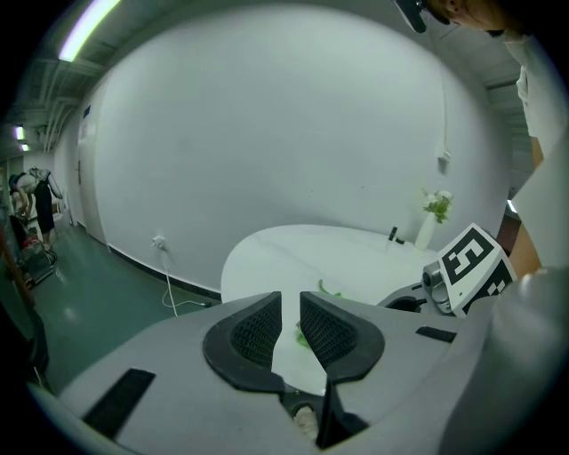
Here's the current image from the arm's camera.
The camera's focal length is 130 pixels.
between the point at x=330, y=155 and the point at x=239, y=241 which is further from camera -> The point at x=239, y=241 is further.
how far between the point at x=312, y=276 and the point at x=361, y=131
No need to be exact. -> My estimate is 0.66 meters.
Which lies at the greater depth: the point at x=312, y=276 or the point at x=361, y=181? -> My answer is the point at x=361, y=181.
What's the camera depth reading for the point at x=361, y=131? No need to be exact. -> I'd say 0.50 meters.
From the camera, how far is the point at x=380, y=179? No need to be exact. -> 0.57 meters, roughly.
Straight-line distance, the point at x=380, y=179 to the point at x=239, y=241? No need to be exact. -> About 0.81 meters.
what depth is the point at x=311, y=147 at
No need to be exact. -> It's 0.54 meters away.
